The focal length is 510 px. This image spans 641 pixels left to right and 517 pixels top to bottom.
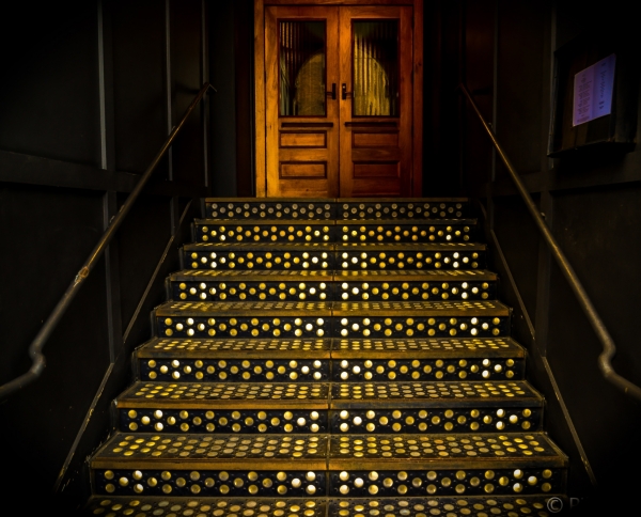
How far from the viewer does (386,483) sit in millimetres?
2139

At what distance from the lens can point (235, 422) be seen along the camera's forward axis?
2406 millimetres

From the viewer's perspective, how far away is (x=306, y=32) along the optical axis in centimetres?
547

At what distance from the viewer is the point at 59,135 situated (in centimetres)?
205

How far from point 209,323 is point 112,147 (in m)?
1.07

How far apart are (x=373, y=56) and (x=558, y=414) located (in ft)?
14.2

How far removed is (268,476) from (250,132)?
4.04 metres

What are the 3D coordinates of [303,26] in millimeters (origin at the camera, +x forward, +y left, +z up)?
(5465, 179, 2505)

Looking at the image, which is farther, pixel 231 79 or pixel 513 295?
pixel 231 79

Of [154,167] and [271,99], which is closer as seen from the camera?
[154,167]

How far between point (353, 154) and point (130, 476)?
13.5 ft

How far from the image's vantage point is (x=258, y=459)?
2.14m

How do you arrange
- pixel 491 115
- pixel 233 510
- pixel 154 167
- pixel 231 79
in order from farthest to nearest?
pixel 231 79 → pixel 491 115 → pixel 154 167 → pixel 233 510

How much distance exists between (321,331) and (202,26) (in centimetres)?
310

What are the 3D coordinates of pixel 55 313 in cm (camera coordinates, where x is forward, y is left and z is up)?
(181, 95, -20)

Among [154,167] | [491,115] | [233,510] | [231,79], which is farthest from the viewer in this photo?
[231,79]

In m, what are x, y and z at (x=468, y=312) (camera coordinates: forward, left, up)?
(2.87, -0.84, -0.31)

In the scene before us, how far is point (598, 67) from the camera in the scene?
1878 millimetres

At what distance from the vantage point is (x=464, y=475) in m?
2.13

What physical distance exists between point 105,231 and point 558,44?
7.61 ft

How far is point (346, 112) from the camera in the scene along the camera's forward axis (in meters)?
5.48

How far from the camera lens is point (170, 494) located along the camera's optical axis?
216cm

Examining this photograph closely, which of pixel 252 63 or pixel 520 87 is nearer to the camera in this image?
pixel 520 87
